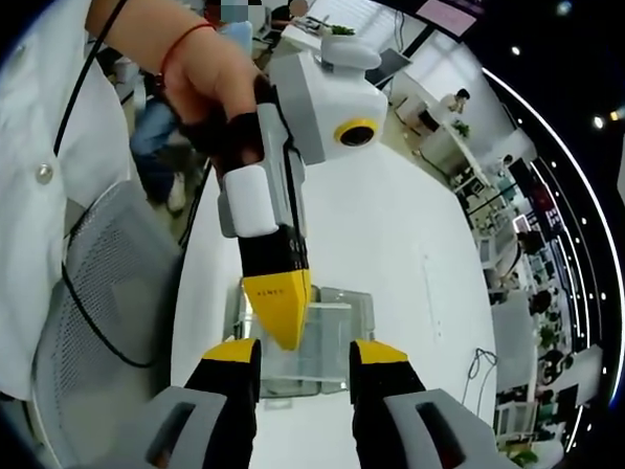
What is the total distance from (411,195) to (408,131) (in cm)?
408.6

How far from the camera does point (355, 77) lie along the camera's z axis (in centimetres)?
10.3

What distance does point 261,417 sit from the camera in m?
0.22

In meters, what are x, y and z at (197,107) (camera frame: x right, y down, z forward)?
(-0.077, -0.087, 0.117)

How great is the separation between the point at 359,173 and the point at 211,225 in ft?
1.43

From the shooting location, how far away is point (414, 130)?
4.11m

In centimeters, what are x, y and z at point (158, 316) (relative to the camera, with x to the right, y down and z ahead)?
(-20.1, 10.6, 22.5)

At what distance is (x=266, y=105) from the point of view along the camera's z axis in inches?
3.79

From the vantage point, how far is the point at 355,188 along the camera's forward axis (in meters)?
0.56

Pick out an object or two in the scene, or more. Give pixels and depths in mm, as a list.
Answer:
- divider (331, 319): 314 mm
- box (298, 383): 257 mm

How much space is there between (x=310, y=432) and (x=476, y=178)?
4281 millimetres

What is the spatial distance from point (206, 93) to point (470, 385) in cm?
90.9

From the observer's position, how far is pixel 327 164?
54.6 cm

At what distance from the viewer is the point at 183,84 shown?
105 millimetres

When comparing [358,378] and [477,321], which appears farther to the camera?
[477,321]

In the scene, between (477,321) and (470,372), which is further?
(477,321)

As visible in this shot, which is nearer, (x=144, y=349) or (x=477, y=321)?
(x=144, y=349)

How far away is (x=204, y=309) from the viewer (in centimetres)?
26.4
